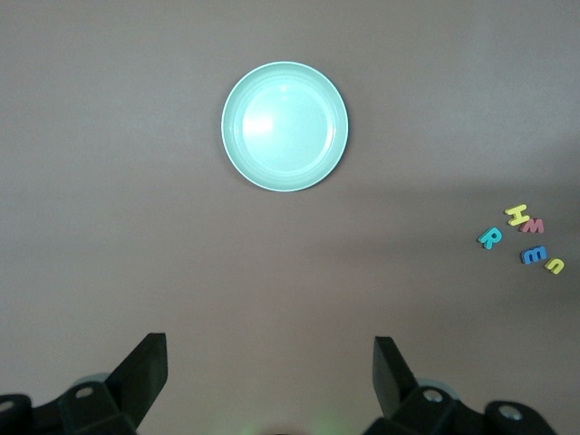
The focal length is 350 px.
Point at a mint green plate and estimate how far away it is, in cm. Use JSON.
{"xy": [285, 121], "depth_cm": 56.9}
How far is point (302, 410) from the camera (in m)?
0.681
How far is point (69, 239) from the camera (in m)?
0.620
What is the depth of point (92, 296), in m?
0.641
